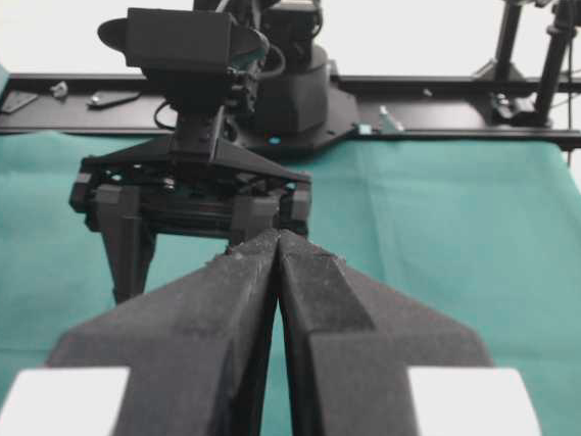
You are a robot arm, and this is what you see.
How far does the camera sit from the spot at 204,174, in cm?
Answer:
The range from the camera to the spot at 204,174 is 35.9cm.
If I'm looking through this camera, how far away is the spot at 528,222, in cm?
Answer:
The estimated depth of the spot at 528,222 from the camera is 61.6cm.
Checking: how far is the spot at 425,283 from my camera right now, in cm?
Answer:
The camera is separated from the spot at 425,283 by 54.3cm.
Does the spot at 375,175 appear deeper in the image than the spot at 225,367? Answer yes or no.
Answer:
Yes.
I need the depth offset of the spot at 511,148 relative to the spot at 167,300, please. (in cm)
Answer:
Taking the spot at 167,300 as the reference, the spot at 511,148 is farther away by 65.3cm.
